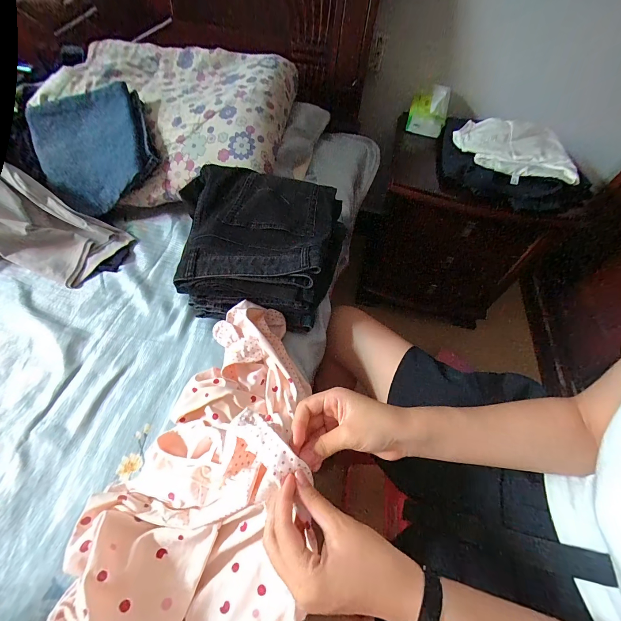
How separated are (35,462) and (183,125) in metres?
0.610

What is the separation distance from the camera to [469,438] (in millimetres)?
282

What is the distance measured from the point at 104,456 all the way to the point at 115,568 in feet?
0.498

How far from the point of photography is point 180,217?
0.669 metres

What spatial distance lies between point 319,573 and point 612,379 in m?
0.306

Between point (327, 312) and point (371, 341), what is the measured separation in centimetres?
10.7

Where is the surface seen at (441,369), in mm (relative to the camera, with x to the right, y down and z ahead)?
(219, 99, 499)

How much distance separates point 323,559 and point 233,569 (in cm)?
17.7

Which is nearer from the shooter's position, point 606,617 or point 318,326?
point 606,617

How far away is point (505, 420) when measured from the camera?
11.63 inches

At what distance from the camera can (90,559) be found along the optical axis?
290mm

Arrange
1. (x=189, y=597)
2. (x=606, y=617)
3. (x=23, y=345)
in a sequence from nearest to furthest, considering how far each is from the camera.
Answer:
(x=606, y=617) → (x=189, y=597) → (x=23, y=345)

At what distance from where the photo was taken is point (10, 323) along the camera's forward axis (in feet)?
1.658

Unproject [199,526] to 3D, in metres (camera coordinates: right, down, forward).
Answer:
(-0.119, 0.232, 0.322)

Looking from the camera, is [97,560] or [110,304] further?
[110,304]

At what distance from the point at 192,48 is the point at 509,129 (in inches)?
32.17

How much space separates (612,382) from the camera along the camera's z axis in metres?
0.276

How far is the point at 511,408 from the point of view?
312mm

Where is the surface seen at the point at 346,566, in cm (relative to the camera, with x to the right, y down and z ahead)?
(2.6, 18.1, 21.1)

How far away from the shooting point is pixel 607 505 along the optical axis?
215 mm

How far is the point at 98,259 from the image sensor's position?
58.6 cm

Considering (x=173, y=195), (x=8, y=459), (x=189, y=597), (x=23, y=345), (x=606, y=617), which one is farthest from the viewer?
(x=173, y=195)
